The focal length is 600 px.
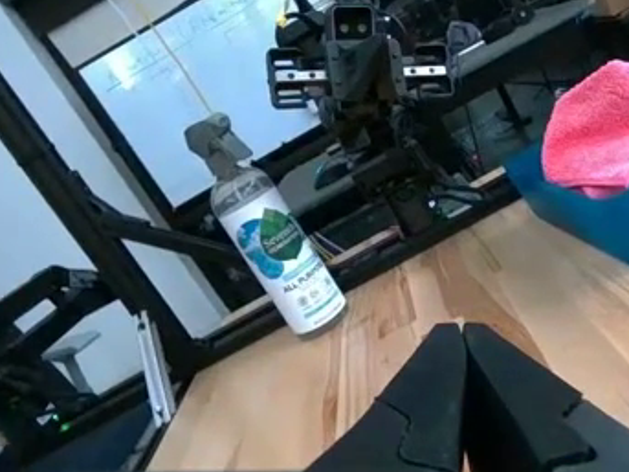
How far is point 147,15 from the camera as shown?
371.1cm

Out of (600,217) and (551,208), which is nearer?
(600,217)

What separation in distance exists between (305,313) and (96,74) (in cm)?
341.9

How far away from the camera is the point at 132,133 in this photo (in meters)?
3.738

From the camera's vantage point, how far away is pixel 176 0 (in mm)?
3689

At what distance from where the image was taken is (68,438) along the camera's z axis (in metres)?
0.880

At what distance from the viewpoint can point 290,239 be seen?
67.9cm

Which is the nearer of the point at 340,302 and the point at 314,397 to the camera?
the point at 314,397

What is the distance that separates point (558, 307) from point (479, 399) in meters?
0.414

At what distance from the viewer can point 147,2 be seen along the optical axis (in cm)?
370.1

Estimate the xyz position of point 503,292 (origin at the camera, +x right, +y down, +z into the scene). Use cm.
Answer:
(17.6, 5.3, 53.4)

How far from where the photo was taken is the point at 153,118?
3712 mm

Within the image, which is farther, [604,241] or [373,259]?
[373,259]

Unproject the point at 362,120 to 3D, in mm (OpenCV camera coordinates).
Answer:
(57, -132, 685)

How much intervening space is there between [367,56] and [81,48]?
3602mm

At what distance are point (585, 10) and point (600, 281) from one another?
78.4 cm

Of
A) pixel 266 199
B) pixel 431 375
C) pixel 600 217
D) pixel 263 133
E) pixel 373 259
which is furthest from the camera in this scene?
pixel 263 133

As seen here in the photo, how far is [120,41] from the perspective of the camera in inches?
147.11

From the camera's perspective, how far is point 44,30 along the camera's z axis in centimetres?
375.3

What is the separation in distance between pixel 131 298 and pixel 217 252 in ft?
0.402

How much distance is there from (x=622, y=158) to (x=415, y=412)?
499mm

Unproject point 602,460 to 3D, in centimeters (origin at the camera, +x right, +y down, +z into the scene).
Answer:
(2.9, 2.3, 5.6)

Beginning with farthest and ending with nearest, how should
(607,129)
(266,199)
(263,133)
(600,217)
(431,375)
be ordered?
(263,133), (266,199), (607,129), (600,217), (431,375)
